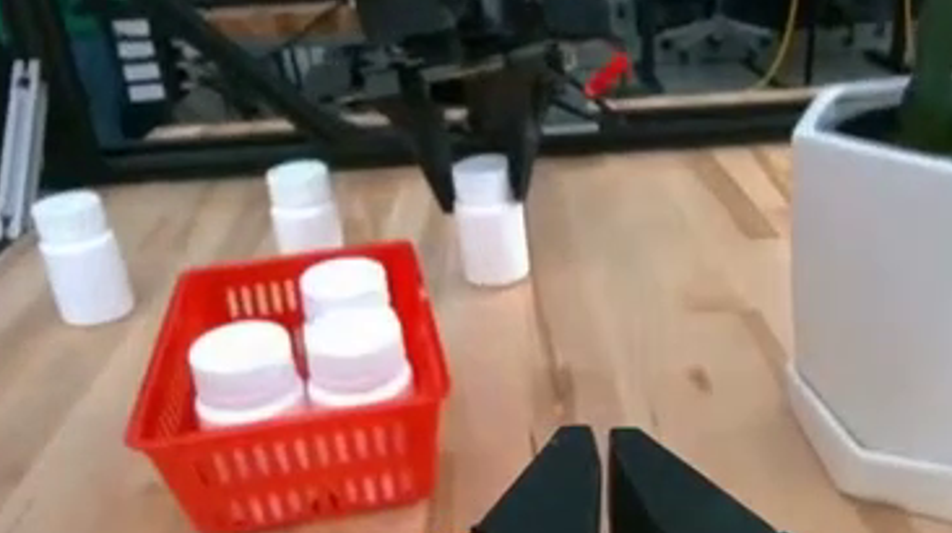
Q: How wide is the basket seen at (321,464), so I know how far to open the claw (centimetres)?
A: Around 11.3 centimetres.
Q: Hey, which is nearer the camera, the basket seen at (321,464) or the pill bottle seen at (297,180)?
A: The basket.
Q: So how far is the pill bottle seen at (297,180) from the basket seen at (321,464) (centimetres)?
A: Around 23.0 centimetres.
